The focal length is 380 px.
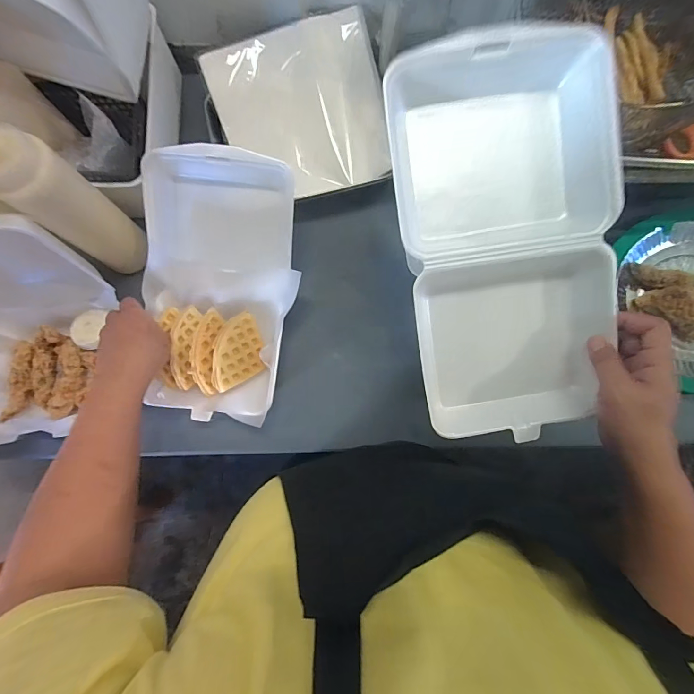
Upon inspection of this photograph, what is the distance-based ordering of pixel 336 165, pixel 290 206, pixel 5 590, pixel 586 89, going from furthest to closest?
1. pixel 336 165
2. pixel 290 206
3. pixel 586 89
4. pixel 5 590

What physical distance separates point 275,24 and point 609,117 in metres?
0.47

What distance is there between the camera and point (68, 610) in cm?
22.7

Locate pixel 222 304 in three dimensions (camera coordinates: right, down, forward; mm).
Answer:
(-174, -58, 525)

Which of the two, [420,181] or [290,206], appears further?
[290,206]

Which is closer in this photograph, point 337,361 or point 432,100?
point 432,100

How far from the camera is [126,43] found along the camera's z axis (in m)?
0.42

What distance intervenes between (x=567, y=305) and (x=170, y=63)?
64.6 cm

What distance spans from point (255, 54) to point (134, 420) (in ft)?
1.71

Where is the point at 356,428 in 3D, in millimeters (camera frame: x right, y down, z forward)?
(14, 127, 575)

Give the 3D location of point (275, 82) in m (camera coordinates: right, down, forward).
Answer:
(-0.102, -0.376, 0.546)

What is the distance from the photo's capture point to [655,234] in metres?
0.54

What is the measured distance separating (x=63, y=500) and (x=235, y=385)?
23.3 centimetres

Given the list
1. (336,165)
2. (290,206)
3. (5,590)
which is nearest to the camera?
(5,590)

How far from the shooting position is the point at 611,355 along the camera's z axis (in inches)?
13.32

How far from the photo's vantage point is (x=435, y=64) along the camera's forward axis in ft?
1.08

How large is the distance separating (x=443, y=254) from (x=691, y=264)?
1.476 ft

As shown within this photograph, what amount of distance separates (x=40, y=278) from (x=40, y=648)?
0.49m

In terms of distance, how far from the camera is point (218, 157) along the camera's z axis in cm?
46.5

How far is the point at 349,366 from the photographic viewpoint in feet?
1.93

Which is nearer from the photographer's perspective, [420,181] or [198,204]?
[420,181]

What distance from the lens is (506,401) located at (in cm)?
38.7

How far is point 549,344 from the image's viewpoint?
1.274 ft
